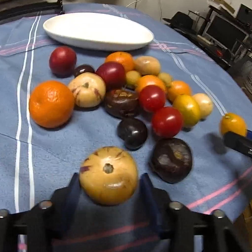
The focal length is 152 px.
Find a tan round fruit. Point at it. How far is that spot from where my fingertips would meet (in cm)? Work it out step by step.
Where the fingertips would meet: pixel (109, 177), depth ≈ 13.1 cm
Tan round fruit: pixel (108, 175), depth ≈ 10.4 cm
Forward = object depth − fingertip depth = 10.4 − 13.1 = -2.7 cm
Right of the fingertips ≈ -0.1 cm
Down from the fingertips ≈ -0.8 cm
Distance = √(forward² + right² + down²) = √((-2.7)² + (-0.1)² + (-0.8)²) = 2.8 cm
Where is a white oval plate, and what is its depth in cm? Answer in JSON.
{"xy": [97, 30], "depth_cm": 31.2}
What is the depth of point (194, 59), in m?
0.317
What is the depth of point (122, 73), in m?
0.172
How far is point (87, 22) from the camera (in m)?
0.330
